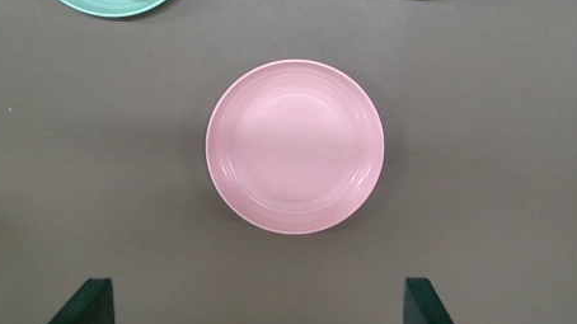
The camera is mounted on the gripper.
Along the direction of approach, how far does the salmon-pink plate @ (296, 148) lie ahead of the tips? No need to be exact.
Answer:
~40 centimetres.
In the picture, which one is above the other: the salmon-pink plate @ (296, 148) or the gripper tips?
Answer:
The salmon-pink plate @ (296, 148).
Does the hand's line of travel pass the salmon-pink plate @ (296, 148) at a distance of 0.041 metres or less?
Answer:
Yes.
